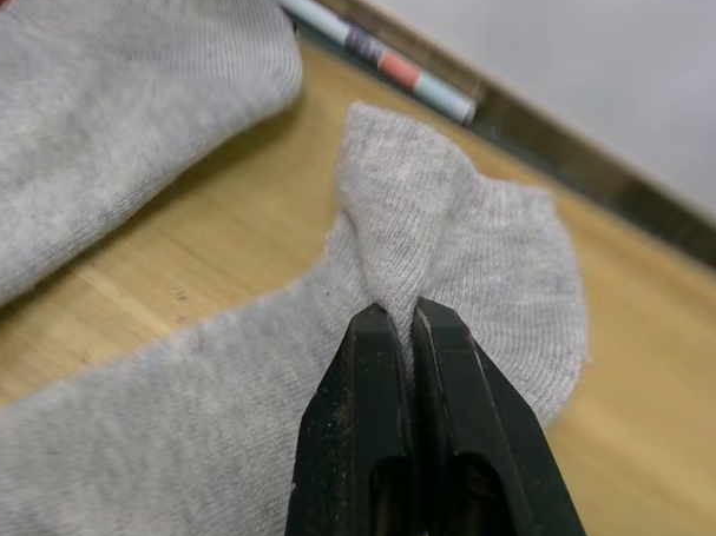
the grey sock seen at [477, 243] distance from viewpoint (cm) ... 12
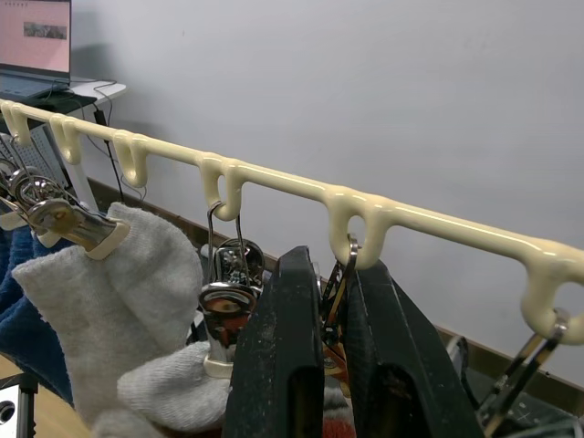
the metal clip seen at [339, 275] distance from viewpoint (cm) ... 8
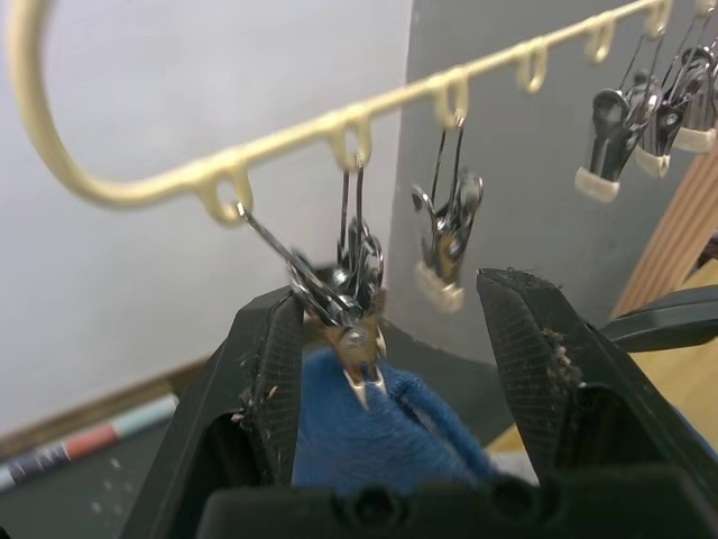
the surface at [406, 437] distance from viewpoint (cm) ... 12
